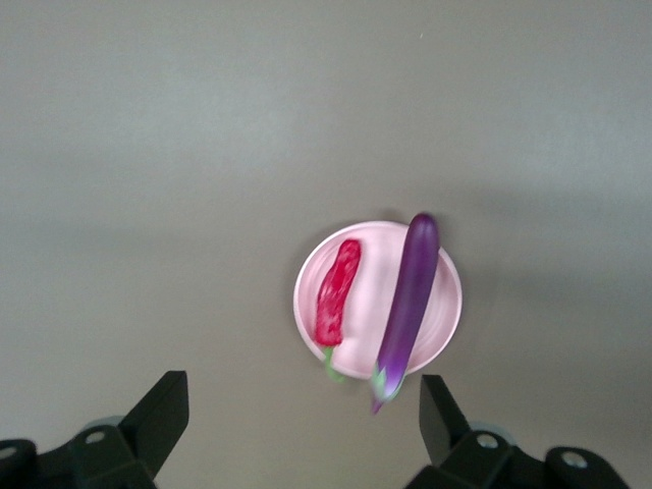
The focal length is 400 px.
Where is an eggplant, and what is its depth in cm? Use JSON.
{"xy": [410, 302], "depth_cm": 43.1}
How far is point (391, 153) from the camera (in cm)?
45.8
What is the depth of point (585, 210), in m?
0.453
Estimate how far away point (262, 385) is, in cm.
54.0
